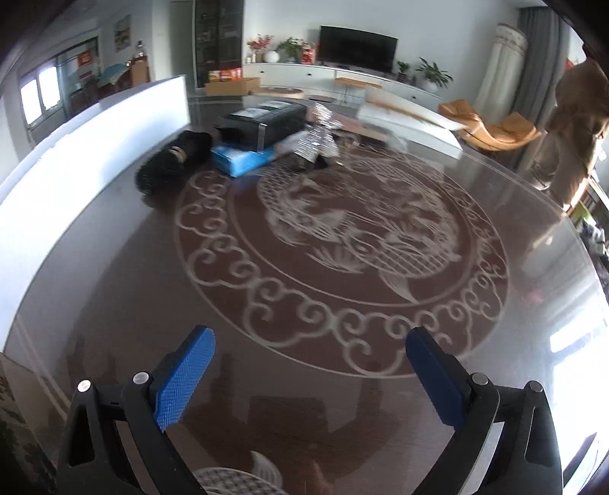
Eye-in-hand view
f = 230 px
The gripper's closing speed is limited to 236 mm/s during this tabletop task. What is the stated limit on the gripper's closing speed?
The closing speed is limited to 236 mm/s.

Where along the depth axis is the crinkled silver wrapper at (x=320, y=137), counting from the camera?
roughly 0.217 metres

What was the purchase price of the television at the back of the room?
Cannot be determined from the photo.

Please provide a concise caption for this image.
A two-jawed gripper faces a glossy table with an ornate fish design and several items near its far side.

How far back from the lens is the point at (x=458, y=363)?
roughly 0.072 metres

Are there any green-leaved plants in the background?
Yes, there are.

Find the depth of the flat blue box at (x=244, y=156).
roughly 0.220 metres

